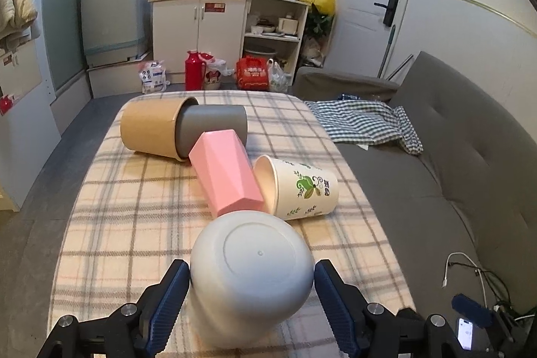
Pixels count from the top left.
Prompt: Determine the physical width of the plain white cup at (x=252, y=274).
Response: 63 mm.

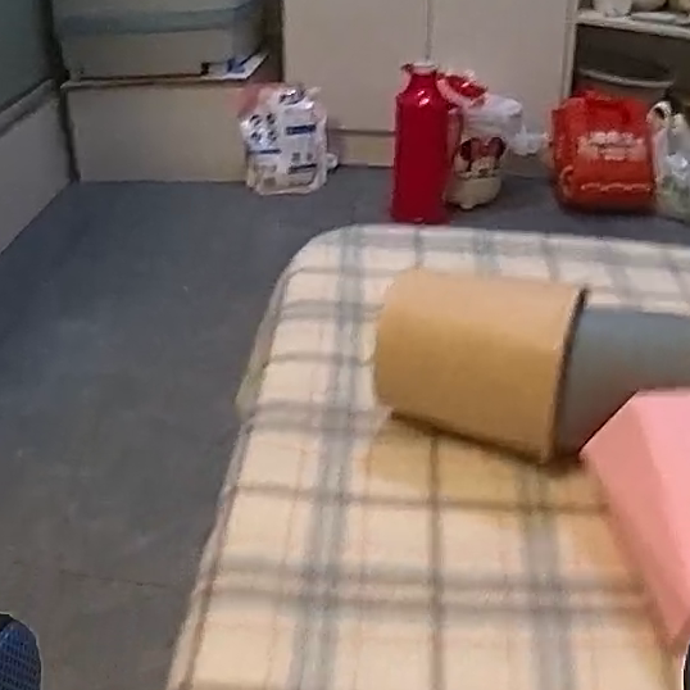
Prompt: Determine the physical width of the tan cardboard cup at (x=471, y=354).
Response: 87 mm.

